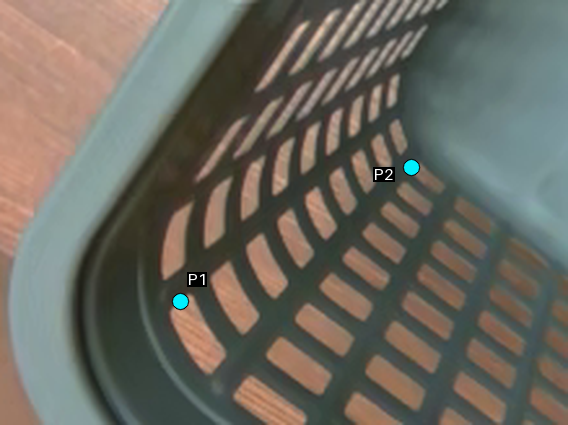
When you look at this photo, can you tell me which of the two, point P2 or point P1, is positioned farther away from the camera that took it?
Point P2
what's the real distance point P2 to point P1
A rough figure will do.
19cm
